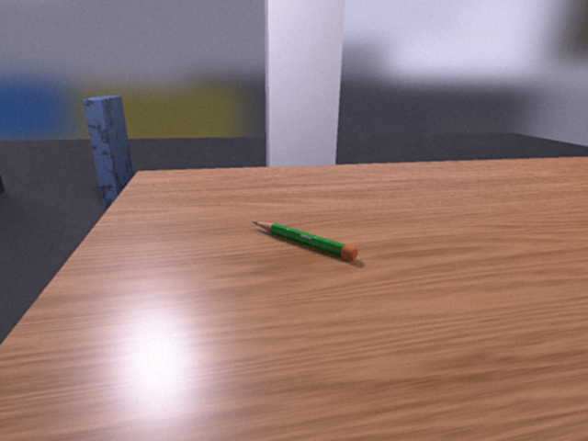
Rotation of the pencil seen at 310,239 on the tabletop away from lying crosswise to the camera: 36°
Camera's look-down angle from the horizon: 22°
